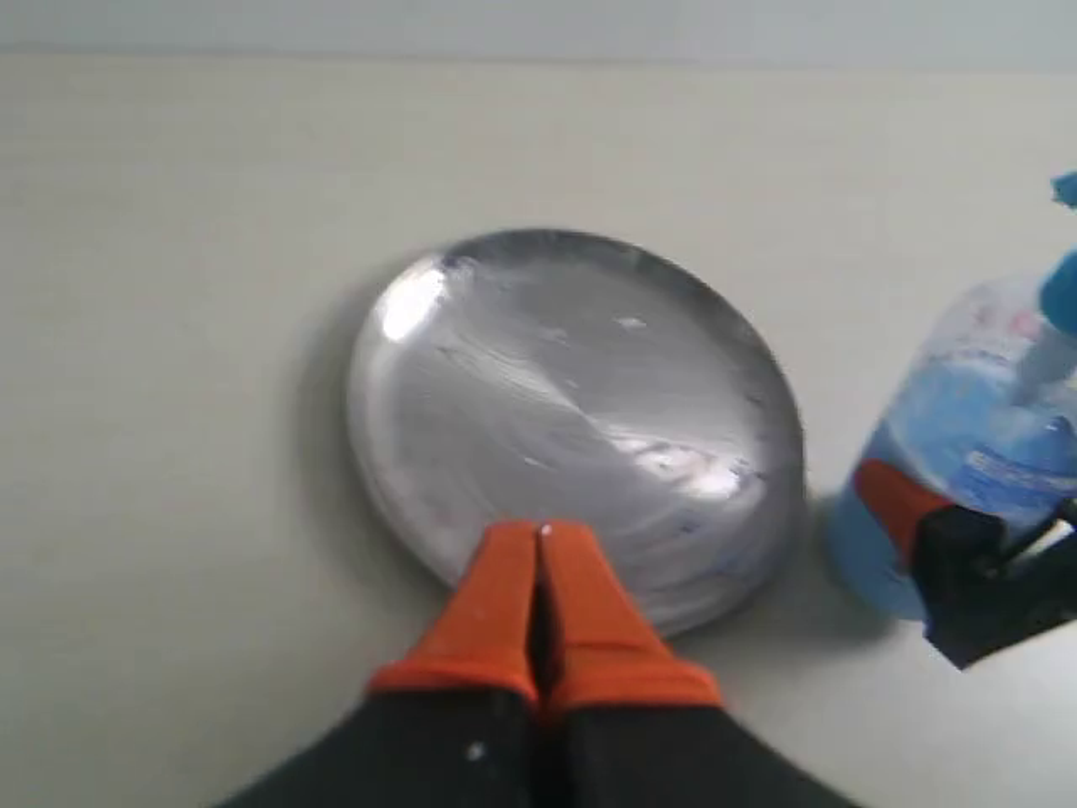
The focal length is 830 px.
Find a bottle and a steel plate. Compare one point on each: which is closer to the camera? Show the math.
Bottle: at (978, 425), depth: about 33.5 cm
Steel plate: at (544, 374), depth: about 47.1 cm
Compare the depths: 33.5 < 47.1
Closer to the camera: bottle
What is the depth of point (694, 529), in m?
0.438
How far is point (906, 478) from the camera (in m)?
0.367
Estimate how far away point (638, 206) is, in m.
0.582
